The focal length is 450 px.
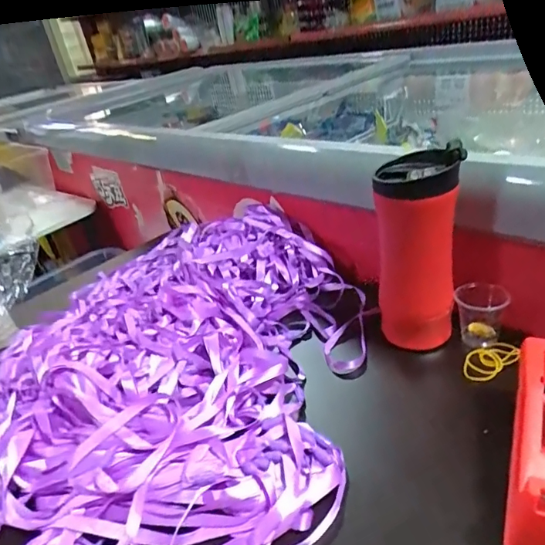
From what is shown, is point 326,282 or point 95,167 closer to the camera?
point 326,282

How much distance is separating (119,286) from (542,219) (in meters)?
0.560

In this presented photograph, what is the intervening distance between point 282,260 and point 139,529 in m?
0.365

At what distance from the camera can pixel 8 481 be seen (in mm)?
376

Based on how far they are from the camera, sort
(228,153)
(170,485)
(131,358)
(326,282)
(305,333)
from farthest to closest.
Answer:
(228,153) → (326,282) → (305,333) → (131,358) → (170,485)

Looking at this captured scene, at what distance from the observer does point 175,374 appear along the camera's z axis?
1.518 ft

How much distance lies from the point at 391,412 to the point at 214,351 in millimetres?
195

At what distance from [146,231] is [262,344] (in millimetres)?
811

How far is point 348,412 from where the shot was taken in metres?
0.482

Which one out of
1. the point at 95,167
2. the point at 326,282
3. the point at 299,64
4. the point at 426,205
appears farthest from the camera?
the point at 299,64

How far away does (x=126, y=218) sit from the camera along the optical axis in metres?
1.243

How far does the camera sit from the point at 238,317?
53.5cm

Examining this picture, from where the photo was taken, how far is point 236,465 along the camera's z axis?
1.220 ft

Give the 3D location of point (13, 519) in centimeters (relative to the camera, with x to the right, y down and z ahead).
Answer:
(-20.6, 19.6, 35.9)

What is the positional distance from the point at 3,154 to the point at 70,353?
4.825ft

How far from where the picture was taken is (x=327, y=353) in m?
0.496

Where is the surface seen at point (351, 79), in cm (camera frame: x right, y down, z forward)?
(22.4, -54.7, 128.0)

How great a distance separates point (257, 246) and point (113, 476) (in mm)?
328

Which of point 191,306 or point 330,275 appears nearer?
point 191,306

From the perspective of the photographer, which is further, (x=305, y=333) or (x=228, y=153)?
(x=228, y=153)

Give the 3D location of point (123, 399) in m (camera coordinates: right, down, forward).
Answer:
(-0.145, 0.124, 0.442)

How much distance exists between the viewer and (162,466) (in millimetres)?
369

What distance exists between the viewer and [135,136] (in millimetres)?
1037
